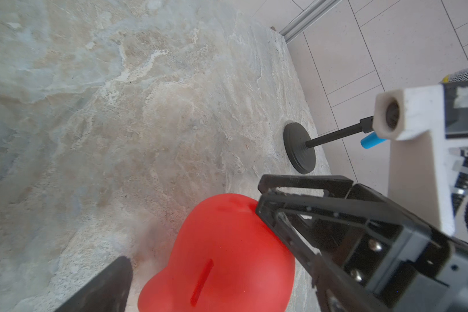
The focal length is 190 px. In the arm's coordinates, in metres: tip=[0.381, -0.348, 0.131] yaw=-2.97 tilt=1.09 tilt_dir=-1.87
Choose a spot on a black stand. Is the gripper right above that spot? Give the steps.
Black stand: at (299, 145)
Where the gripper would land: (142, 256)
Error right in the image ≈ 0.297 m
Error up in the image ≈ 0.194 m
Image right, in the arm's axes = (cos(yaw), sin(yaw)) = (cos(-2.97), sin(-2.97)) = (-0.985, -0.171)
Image up, in the arm's axes = (-sin(yaw), cos(yaw)) = (0.171, -0.985)
Move = error right * image right + error up * image up = 0.297 * (-0.985, -0.171) + 0.194 * (0.171, -0.985) = (-0.259, -0.242) m
New position = tip + move = (0.381, -0.348) + (-0.259, -0.242) = (0.122, -0.590) m
Length of the move = sqrt((-0.259)^2 + (-0.242)^2) = 0.354 m
Lined up (within 0.02 m)? 0.354 >= 0.02, so no
